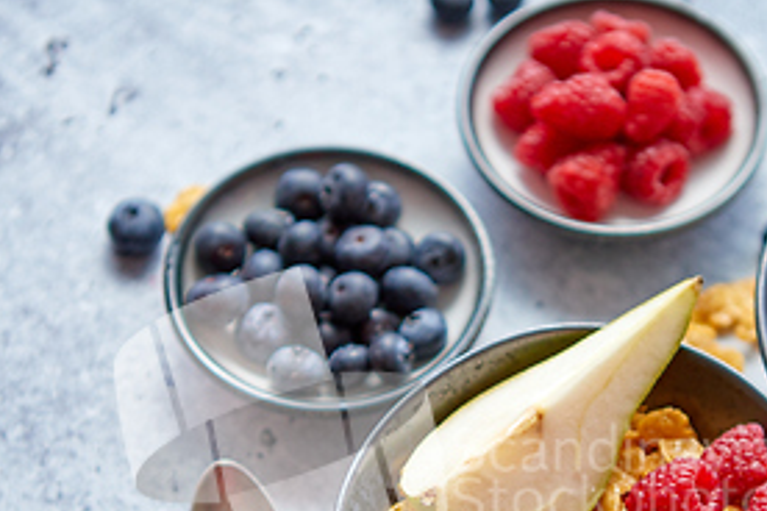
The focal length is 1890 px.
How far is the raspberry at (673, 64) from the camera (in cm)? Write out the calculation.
Opposite edges: (649, 44), (702, 80)
Real size ~ 2.2 cm
Size in pixels = sqrt((702 - 649)**2 + (80 - 44)**2) = 64 px
Distance = focal length * real size / size in pixels = 1890 * 2.2 / 64 = 65.0 cm
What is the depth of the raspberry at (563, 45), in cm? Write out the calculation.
Opposite edges: (529, 41), (589, 41)
Real size ~ 2.1 cm
Size in pixels = 589 - 529 = 60 px
Distance = focal length * real size / size in pixels = 1890 * 2.1 / 60 = 66.2 cm
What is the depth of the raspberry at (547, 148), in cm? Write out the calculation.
Opposite edges: (533, 123), (576, 151)
Real size ~ 1.8 cm
Size in pixels = sqrt((576 - 533)**2 + (151 - 123)**2) = 51 px
Distance = focal length * real size / size in pixels = 1890 * 1.8 / 51 = 66.7 cm
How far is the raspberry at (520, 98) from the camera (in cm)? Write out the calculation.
Opposite edges: (549, 69), (499, 121)
Real size ~ 2.5 cm
Size in pixels = sqrt((549 - 499)**2 + (121 - 69)**2) = 72 px
Distance = focal length * real size / size in pixels = 1890 * 2.5 / 72 = 65.6 cm
